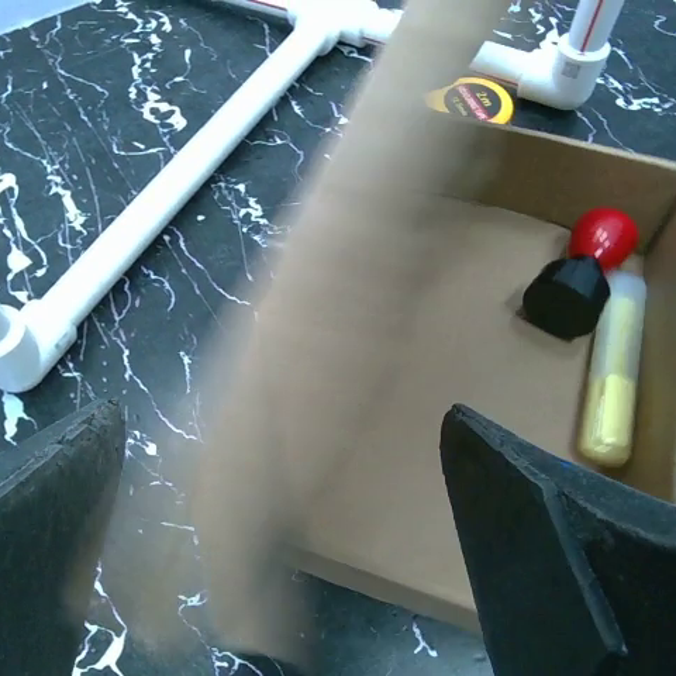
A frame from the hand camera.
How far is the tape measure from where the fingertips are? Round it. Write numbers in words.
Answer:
thirty-six centimetres
